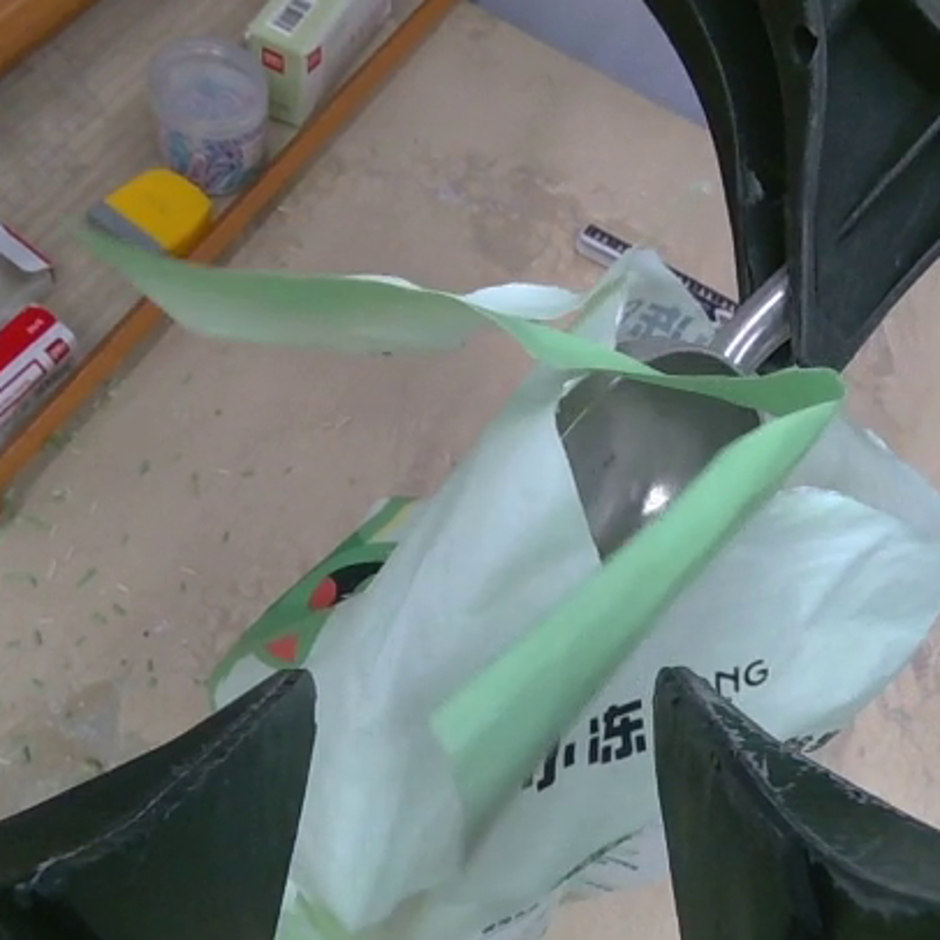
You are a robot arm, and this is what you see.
Moving straight along its axis, the tool tip reaches the level of the bag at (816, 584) after 2 inches.
To bring the tool in line with the bag, nudge it right.
The gap from the gripper tips to the grey metal scoop is around 3 inches.
